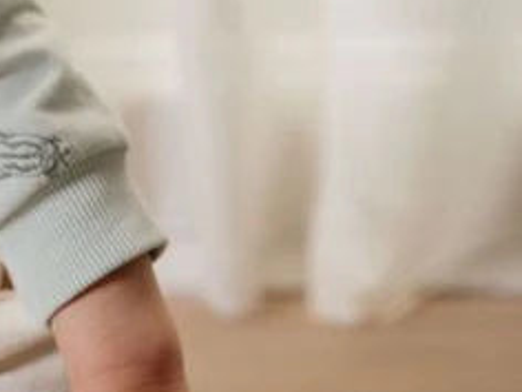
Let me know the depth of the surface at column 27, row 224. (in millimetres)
around 1057 mm
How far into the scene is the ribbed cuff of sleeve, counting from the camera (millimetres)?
around 1051 mm
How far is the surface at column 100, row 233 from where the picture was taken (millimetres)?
around 1051 mm
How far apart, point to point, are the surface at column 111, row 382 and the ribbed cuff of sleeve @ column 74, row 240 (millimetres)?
around 52 mm
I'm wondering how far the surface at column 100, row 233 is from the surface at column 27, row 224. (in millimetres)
around 26 mm
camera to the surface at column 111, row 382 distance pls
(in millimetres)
around 1038 mm
